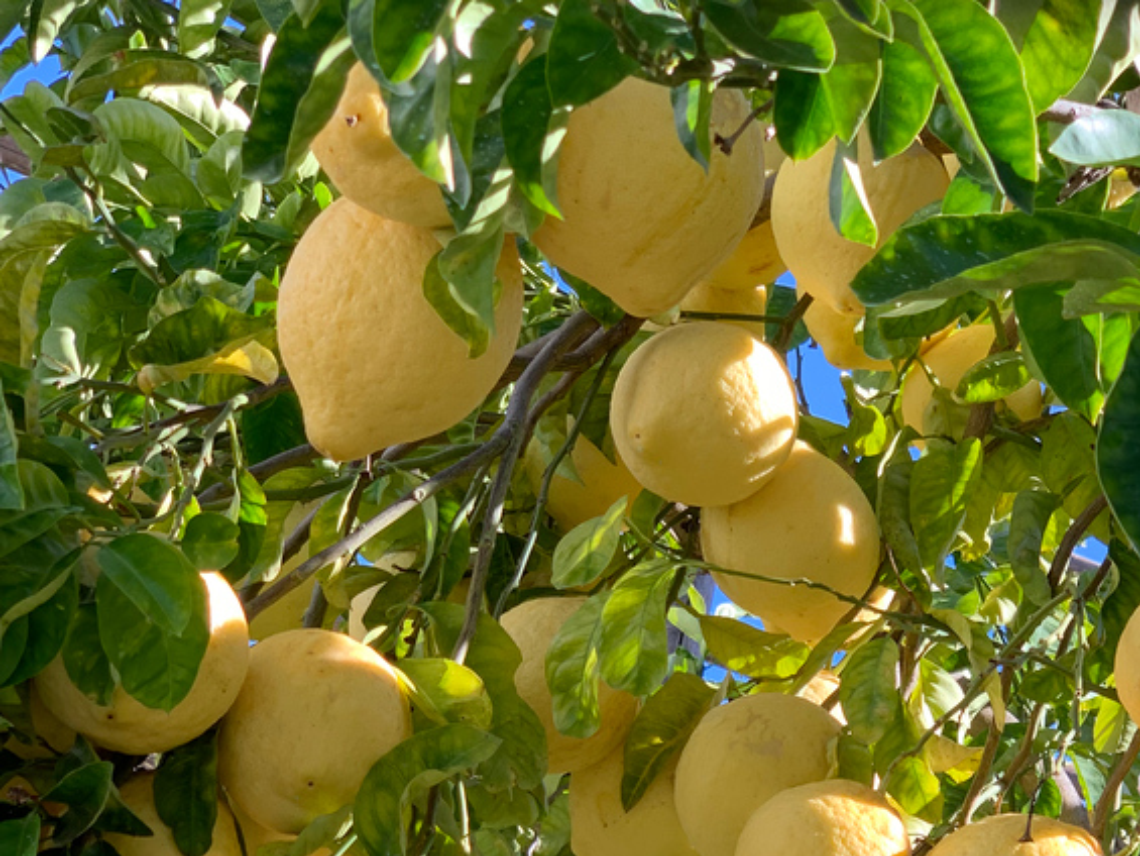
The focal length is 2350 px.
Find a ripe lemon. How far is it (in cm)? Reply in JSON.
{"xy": [382, 336], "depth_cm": 110.1}
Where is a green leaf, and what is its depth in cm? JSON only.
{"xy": [1005, 255], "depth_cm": 86.0}
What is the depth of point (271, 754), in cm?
119.9
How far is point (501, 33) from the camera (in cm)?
88.3
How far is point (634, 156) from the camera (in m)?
1.03
